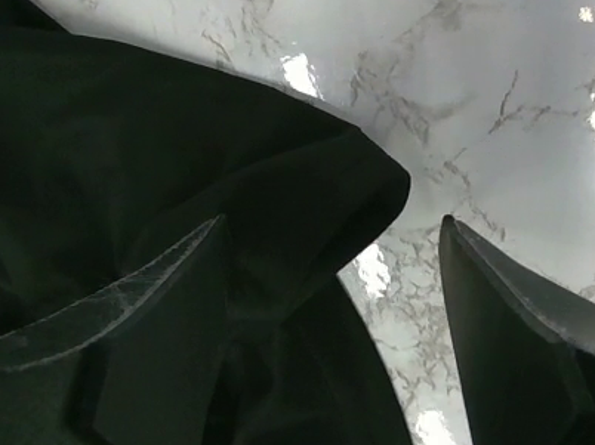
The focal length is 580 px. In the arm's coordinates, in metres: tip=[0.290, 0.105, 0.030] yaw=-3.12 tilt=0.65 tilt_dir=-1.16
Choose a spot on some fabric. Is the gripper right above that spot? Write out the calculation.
Fabric: pixel (45, 158)
Spot straight below the gripper: (339, 225)
Error right in the image ≈ -0.092 m
Error up in the image ≈ 0.013 m
Image right, in the arm's axes = (cos(yaw), sin(yaw)) = (cos(-3.12), sin(-3.12)) = (-1.000, -0.022)
Image up, in the arm's axes = (-sin(yaw), cos(yaw)) = (0.022, -1.000)
Move = error right * image right + error up * image up = -0.092 * (-1.000, -0.022) + 0.013 * (0.022, -1.000) = (0.092, -0.011) m
Goal = tip + move = (0.290, 0.105) + (0.092, -0.011) = (0.382, 0.094) m
Distance to move = sqrt(0.092^2 + (-0.011)^2) = 0.093 m
Lined up (within 0.02 m)? 0.093 >= 0.02, so no
